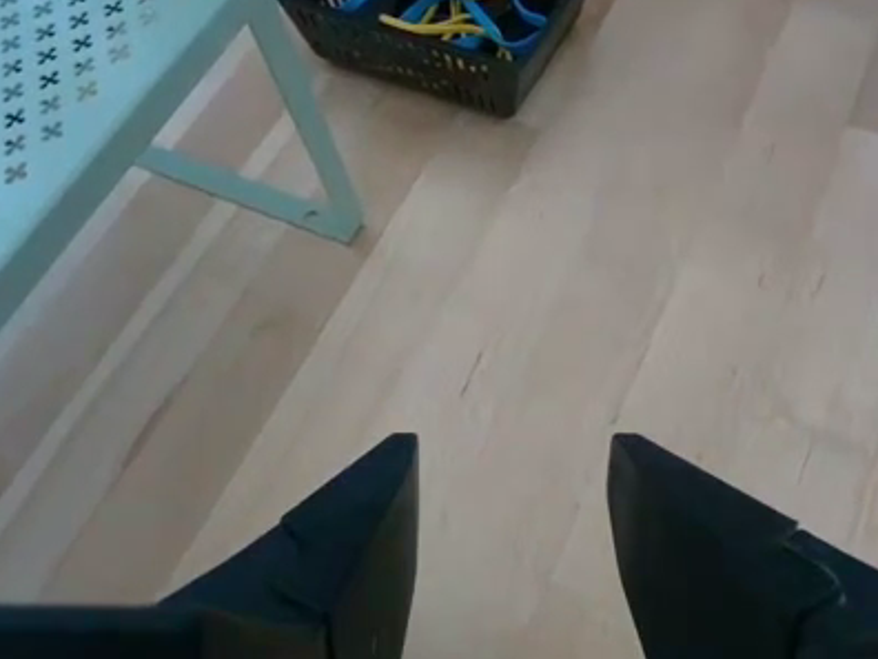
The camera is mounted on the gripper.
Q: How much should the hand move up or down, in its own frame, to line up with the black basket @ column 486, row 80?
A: Move 5.6 cm up.
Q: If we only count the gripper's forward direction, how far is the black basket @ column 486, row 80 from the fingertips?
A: It's 28.7 cm.
